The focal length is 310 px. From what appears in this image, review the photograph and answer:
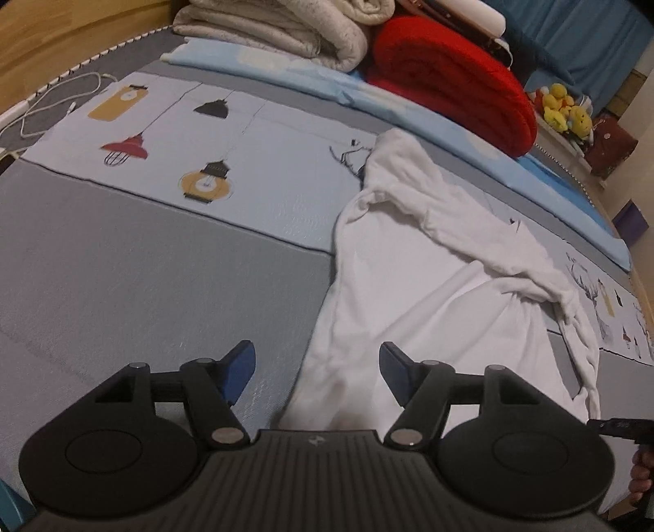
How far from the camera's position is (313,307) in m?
0.284

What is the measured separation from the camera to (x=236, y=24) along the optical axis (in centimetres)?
56.3

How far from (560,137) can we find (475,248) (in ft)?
4.461

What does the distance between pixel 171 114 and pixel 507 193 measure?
2.400 feet

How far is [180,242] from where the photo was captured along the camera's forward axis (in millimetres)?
275

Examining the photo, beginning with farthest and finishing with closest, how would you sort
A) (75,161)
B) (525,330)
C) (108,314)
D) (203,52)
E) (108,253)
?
(203,52) → (525,330) → (75,161) → (108,253) → (108,314)

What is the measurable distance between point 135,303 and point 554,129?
1724 millimetres

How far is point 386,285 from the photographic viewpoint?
0.327m

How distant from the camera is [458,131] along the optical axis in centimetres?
67.6

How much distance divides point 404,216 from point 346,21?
549 mm

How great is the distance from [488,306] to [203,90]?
57.3 centimetres

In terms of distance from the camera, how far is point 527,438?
51 millimetres

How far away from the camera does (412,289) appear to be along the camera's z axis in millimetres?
336

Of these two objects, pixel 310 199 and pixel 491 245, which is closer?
pixel 310 199

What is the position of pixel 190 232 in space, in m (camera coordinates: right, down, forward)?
(-0.129, -0.042, 0.284)

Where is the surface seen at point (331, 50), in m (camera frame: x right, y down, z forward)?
(0.031, -0.549, 0.601)

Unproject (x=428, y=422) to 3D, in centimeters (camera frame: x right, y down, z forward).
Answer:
(2.7, 3.7, 6.6)

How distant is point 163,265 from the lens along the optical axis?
256 mm

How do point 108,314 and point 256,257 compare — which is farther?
point 256,257

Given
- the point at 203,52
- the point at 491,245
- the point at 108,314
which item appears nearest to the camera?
the point at 108,314

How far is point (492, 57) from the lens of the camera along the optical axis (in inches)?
24.03

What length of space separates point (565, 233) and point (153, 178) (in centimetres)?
96.5

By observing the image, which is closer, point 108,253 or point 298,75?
point 108,253
